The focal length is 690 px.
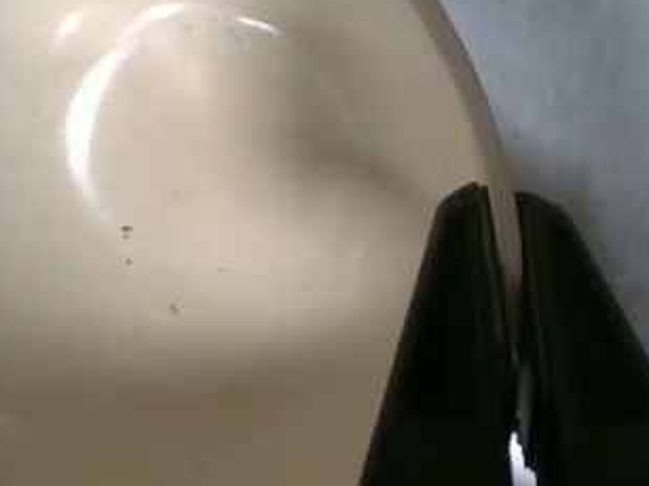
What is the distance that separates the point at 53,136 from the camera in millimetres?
181

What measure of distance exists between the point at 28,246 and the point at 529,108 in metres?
0.50

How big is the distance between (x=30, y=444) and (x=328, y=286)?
7.5cm

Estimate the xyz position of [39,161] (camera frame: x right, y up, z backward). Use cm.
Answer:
(-6.8, 2.0, -18.2)

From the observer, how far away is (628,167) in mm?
571

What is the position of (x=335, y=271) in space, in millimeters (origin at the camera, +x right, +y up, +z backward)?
(3, -7, -167)

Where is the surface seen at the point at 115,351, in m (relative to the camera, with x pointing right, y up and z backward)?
(-0.050, -0.027, -0.181)

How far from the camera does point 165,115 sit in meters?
0.17

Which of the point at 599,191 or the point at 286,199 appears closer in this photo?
the point at 286,199

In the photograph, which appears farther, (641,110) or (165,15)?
(641,110)

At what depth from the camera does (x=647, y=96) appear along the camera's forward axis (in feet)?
1.83

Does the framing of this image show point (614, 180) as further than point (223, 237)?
Yes

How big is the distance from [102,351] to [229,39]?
0.270 feet

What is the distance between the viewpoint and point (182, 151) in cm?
17.5

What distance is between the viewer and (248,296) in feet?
0.58

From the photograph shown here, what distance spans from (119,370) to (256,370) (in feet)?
0.11

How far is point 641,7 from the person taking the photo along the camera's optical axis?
549 mm

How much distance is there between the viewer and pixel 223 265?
178 millimetres

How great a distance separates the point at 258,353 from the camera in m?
0.18

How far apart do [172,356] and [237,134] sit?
58mm

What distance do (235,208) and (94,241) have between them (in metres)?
0.04
